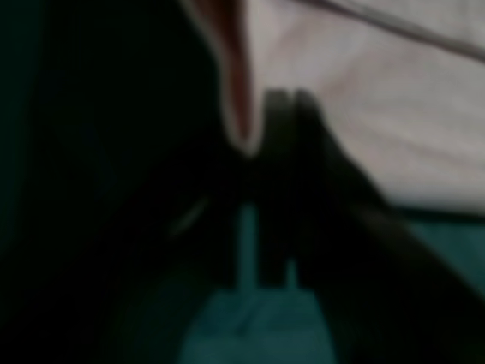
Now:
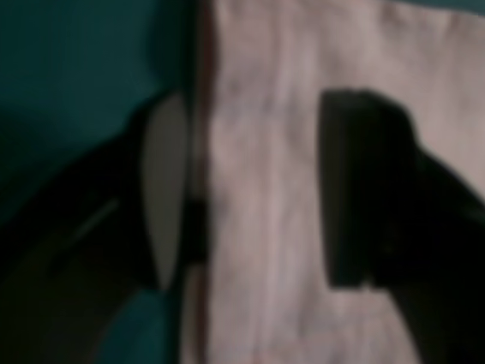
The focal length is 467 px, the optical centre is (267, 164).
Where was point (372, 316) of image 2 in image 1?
[416, 94]
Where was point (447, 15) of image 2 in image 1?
out of view
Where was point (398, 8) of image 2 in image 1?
out of view
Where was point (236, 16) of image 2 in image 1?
out of view
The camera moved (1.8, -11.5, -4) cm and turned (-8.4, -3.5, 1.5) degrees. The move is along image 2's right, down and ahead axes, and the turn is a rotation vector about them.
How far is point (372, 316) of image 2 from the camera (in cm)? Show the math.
In image 1: (416, 94)
Lens distortion: small
With the camera's turn undone = (416, 94) rotated by (8.4, 3.5, -1.5) degrees = (451, 15)
Disparity in y = 15 − 316 = -301 px
Pixels from centre = 15 − 164 = -149 px
Depth = (focal length × move down − pixels from centre × move ahead) / disparity = (467 × (-11.5) − (-149) × (-4)) / (-301) = (-5370.5 − 596) / (-301) = -5966.5 / (-301) = 19.8 cm
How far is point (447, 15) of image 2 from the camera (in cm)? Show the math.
In image 1: out of view, so can't triangulate
Estimated depth ≈ 17.8 cm
